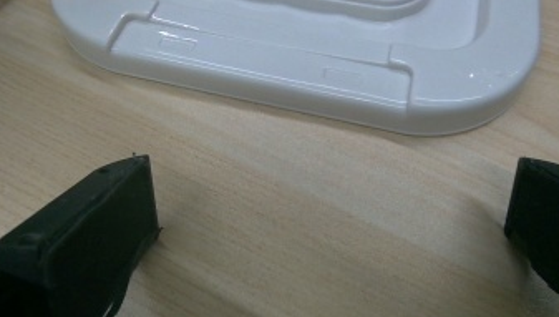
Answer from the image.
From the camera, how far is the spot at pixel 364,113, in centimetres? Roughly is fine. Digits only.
11

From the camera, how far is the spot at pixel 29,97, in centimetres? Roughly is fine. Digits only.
12

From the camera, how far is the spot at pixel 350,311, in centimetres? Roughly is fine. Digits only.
9

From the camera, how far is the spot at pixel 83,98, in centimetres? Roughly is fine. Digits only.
12

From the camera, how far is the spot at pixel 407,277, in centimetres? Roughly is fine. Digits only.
9

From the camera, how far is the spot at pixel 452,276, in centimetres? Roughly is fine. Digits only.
9

